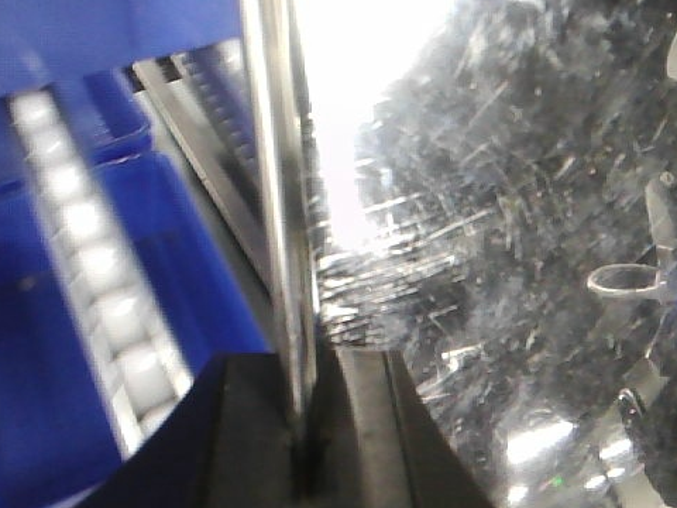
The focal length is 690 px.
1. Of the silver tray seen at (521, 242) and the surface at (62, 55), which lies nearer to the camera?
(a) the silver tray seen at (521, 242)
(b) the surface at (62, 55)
(a) the silver tray seen at (521, 242)
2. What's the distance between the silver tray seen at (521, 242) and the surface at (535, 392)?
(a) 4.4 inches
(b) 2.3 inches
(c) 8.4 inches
(b) 2.3 inches
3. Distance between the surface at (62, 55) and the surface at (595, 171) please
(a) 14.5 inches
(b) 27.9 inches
(a) 14.5 inches
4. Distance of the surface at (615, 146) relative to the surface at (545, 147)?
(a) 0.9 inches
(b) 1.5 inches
(a) 0.9 inches
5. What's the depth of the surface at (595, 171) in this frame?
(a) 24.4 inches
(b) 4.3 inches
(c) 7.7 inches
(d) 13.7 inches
(c) 7.7 inches
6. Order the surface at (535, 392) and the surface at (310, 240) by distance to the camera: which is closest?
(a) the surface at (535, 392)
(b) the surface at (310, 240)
(b) the surface at (310, 240)
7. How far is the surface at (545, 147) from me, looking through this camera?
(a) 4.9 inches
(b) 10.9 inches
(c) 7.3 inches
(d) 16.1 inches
(c) 7.3 inches
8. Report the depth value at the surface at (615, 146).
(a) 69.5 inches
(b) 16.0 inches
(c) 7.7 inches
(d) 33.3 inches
(c) 7.7 inches
